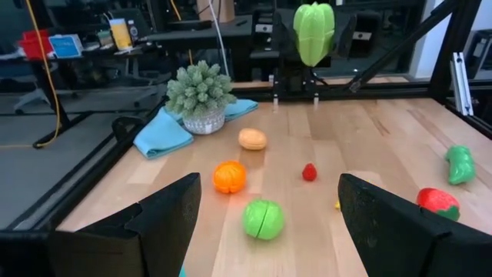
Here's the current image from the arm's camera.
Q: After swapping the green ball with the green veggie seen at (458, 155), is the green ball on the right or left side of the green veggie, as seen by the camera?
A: Right
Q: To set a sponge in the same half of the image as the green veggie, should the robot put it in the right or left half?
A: Right
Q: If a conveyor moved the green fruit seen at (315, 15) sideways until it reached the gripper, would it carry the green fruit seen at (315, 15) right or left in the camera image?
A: Left
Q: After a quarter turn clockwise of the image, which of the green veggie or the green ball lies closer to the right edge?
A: The green veggie
